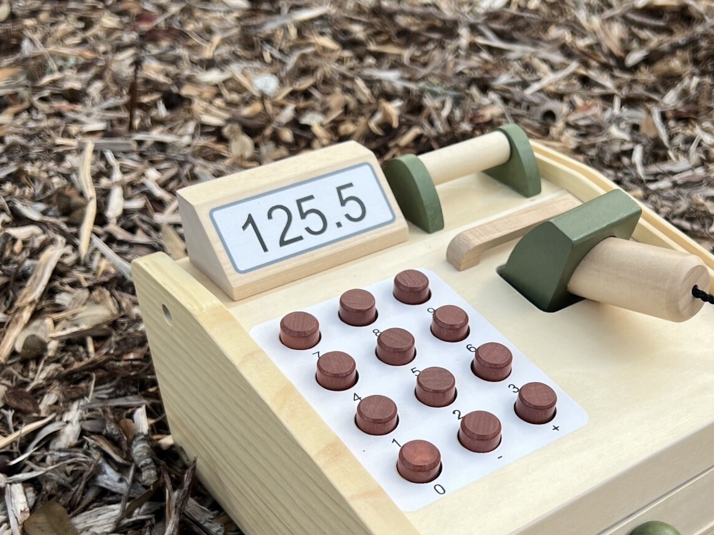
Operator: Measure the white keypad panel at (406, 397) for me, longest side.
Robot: Around 10.8 cm.
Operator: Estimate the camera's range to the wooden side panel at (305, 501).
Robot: Around 48.3 cm.
